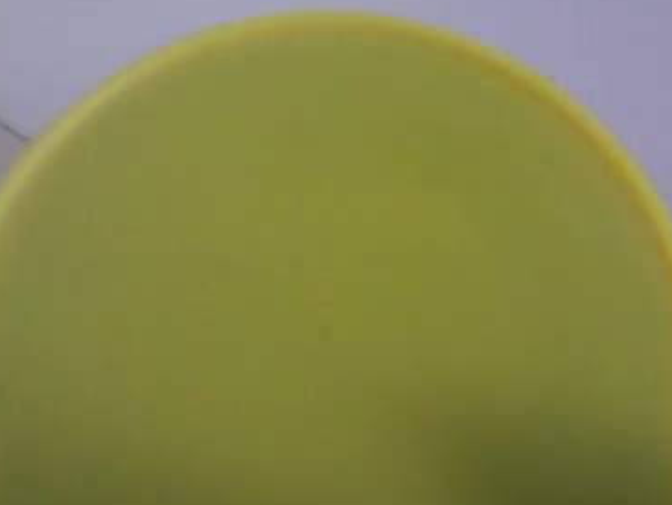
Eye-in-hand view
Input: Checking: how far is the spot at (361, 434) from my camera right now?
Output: Approximately 75 mm.
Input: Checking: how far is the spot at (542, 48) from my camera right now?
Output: Approximately 366 mm.
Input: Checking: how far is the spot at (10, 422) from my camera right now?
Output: Approximately 74 mm.
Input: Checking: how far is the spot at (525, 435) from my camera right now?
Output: Approximately 76 mm.
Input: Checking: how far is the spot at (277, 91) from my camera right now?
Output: Approximately 83 mm.
